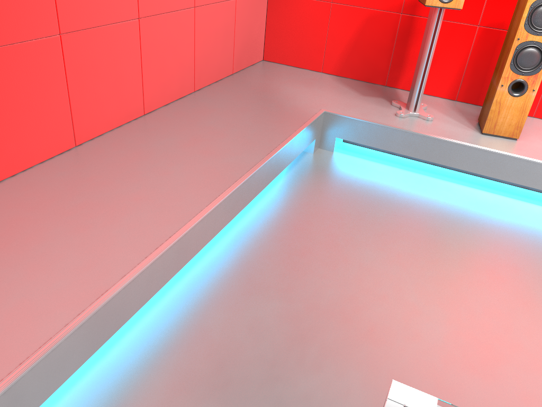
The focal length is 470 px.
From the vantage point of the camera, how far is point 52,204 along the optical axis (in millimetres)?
1754

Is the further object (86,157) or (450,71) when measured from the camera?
(450,71)

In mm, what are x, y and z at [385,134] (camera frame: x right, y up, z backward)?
(675, 409, -2779)

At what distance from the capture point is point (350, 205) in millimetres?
2424

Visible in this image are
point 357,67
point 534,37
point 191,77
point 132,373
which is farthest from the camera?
point 357,67

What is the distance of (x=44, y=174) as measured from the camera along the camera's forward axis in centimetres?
193

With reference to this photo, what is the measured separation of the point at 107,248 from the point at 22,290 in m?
0.29

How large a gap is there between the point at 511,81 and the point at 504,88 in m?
0.05

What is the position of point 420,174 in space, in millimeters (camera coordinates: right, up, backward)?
(897, 176, -2814)

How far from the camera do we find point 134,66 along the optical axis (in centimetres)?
238

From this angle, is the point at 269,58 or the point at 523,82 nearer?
the point at 523,82

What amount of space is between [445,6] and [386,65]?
0.82m

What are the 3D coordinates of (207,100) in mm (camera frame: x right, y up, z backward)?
(-387, 621, -2846)

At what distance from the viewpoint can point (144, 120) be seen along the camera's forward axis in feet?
8.24

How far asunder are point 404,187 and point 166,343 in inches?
64.9

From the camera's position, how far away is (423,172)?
9.30ft

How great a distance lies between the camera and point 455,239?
2.24 m

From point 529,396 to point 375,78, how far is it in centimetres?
248

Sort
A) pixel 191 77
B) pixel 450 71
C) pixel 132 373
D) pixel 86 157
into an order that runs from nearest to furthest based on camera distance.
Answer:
pixel 132 373
pixel 86 157
pixel 191 77
pixel 450 71

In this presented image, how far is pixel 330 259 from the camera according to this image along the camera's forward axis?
2025mm

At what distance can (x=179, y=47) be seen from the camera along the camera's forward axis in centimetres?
268

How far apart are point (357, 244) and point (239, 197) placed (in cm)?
58

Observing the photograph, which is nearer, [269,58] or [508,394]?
[508,394]
